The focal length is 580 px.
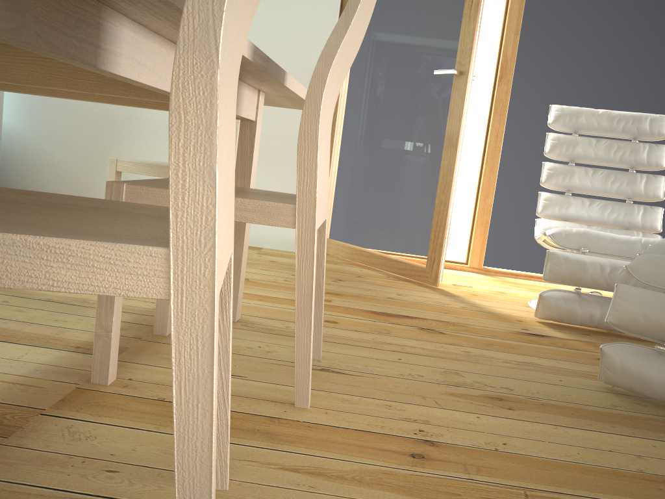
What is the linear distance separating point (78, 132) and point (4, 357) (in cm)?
228

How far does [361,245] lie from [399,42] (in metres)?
1.07

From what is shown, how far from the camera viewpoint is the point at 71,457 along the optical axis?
0.95 m

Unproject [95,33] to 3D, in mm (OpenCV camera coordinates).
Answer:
(-339, -284, 822)

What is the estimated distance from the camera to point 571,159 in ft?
9.48

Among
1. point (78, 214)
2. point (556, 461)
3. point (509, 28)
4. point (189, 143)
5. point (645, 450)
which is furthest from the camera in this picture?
point (509, 28)

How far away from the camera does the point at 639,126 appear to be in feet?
9.25

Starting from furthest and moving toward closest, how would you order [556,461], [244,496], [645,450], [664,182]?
[664,182], [645,450], [556,461], [244,496]

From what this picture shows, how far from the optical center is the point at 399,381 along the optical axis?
1.48m

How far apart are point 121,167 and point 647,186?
2395mm

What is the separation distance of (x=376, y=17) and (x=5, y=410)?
103 inches

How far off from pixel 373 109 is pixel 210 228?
2632 mm

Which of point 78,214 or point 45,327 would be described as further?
point 45,327

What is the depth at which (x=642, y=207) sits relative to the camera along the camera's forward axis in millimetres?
2720

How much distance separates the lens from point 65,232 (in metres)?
0.55

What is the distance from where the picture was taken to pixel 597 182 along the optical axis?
2785 mm

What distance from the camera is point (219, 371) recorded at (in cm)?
89

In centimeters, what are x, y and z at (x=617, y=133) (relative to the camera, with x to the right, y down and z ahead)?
(142, -49, 287)

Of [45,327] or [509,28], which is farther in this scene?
[509,28]

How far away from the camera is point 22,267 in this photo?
515 mm

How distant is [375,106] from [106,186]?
207 centimetres

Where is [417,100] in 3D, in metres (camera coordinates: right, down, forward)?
(0.42, -0.65, 2.84)

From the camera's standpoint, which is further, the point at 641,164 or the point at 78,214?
the point at 641,164
